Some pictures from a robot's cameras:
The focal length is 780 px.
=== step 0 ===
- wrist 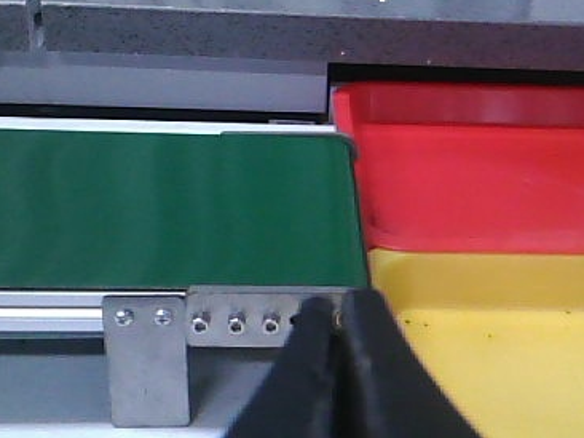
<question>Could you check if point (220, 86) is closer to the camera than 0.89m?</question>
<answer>Yes</answer>
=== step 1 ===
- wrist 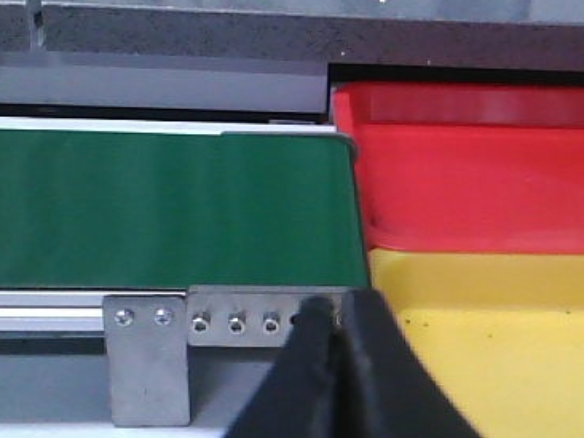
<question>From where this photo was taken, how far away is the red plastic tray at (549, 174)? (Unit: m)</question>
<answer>0.564</answer>
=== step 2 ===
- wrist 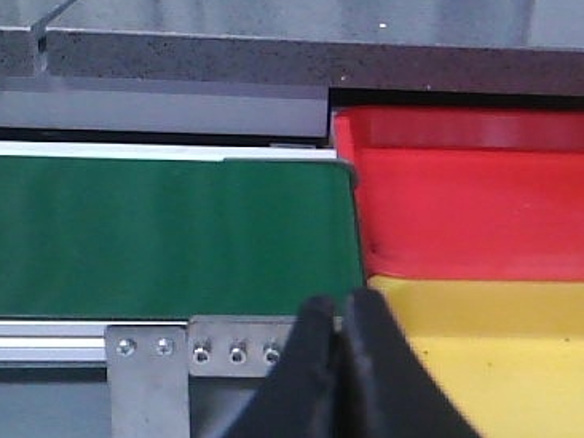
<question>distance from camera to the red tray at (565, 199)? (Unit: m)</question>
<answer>0.571</answer>
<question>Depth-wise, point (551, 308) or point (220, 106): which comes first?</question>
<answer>point (551, 308)</answer>
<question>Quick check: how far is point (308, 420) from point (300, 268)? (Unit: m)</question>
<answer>0.287</answer>
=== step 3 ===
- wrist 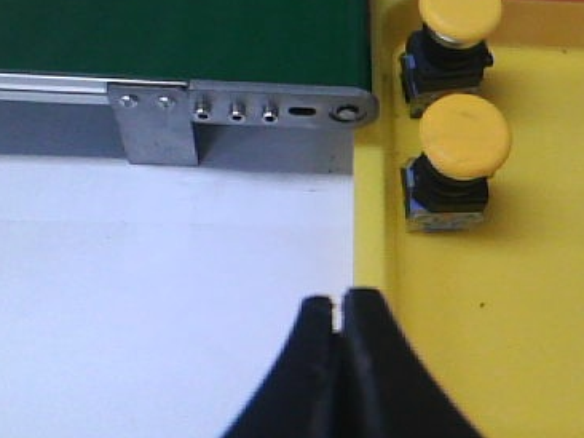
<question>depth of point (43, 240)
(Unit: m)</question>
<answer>0.372</answer>
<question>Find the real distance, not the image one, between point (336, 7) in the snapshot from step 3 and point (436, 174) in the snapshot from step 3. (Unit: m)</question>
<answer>0.088</answer>
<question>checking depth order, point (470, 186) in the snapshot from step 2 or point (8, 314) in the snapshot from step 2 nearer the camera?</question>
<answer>point (8, 314) in the snapshot from step 2</answer>
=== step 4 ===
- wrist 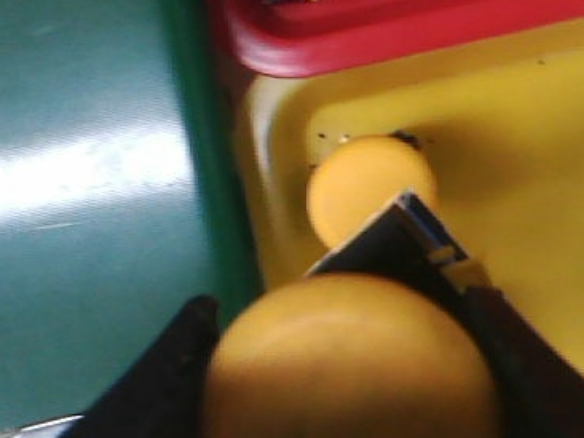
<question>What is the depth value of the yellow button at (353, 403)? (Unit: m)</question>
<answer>0.090</answer>
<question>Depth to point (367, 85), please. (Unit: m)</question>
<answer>0.292</answer>
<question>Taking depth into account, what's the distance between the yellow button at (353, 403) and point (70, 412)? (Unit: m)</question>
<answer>0.182</answer>
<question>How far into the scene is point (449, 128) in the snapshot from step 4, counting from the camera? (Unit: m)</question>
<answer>0.299</answer>
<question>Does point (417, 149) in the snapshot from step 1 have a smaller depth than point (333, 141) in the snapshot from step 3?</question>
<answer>No</answer>
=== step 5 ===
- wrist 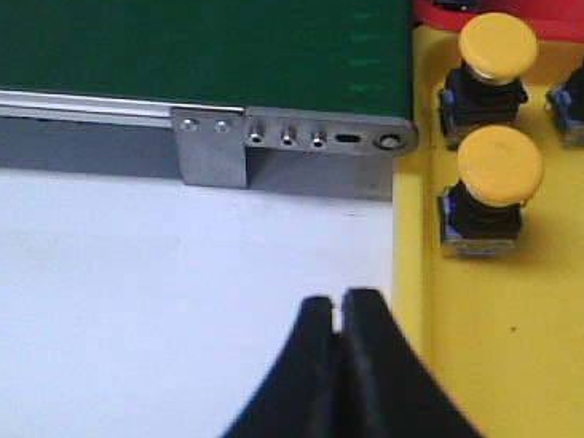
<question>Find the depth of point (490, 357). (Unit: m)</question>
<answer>0.371</answer>
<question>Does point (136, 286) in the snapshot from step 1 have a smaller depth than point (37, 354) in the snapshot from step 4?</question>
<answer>No</answer>
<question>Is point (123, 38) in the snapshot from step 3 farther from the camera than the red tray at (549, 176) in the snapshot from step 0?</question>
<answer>No</answer>
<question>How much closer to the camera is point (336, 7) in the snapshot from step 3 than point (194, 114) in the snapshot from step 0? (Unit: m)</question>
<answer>0.310</answer>
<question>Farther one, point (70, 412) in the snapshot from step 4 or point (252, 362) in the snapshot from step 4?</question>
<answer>point (70, 412) in the snapshot from step 4</answer>
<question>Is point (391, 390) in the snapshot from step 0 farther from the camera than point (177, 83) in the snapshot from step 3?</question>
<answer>No</answer>
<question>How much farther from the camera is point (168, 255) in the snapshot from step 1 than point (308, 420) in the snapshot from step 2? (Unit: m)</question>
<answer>0.268</answer>
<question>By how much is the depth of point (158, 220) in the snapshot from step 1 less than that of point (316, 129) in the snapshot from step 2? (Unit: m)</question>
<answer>0.279</answer>
